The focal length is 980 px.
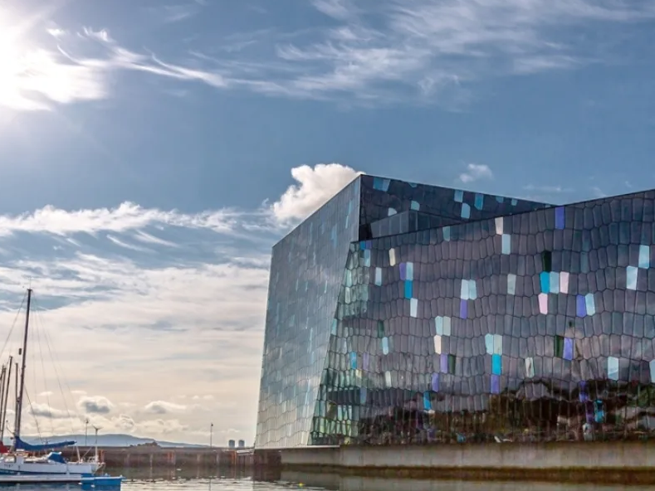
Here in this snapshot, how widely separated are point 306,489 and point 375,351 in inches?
850

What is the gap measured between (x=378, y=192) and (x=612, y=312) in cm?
2330

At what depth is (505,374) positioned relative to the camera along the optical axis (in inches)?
2112

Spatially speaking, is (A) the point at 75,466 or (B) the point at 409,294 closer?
(A) the point at 75,466

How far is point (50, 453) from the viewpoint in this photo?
63666 millimetres

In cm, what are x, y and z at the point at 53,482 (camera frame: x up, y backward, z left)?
(-1199, -4989, 1374)

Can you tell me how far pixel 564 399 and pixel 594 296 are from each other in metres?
5.62

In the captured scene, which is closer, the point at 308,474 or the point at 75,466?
the point at 75,466

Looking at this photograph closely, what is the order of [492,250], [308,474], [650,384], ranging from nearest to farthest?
[650,384] < [492,250] < [308,474]

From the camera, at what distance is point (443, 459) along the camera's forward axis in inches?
2203

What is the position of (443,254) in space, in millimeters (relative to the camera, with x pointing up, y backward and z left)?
(-549, -59216, -7069)

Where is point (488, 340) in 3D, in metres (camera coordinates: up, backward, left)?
(-5.42, -55.30, -9.23)

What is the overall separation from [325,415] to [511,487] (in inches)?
1078

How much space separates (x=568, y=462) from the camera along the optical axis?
48551 millimetres

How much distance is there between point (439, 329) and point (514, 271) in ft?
21.7

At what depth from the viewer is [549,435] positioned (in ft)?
165

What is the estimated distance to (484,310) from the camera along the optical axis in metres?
56.0

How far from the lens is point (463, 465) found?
54364 mm

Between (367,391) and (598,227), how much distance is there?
20.4 m

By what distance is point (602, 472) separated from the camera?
1832 inches

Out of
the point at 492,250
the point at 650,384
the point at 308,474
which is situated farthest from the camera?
the point at 308,474

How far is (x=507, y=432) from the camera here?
173 feet
